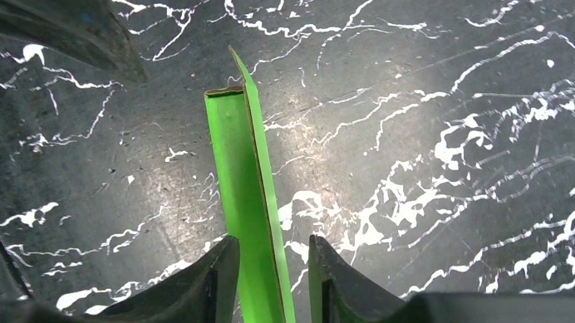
the green card at (x=234, y=114) offset from gripper (L/R)	2 cm to the left
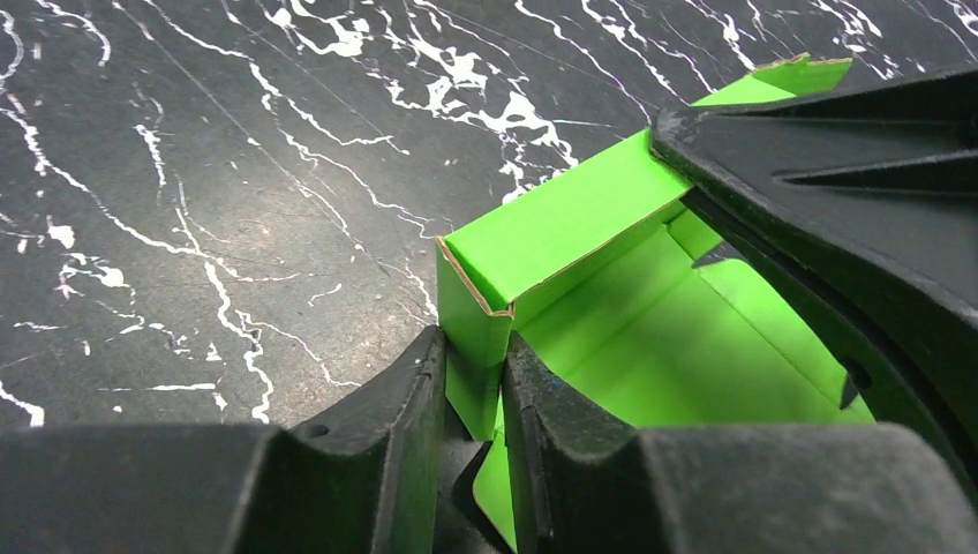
the box at (x=670, y=337) offset from gripper (L/R)	8 cm to the right
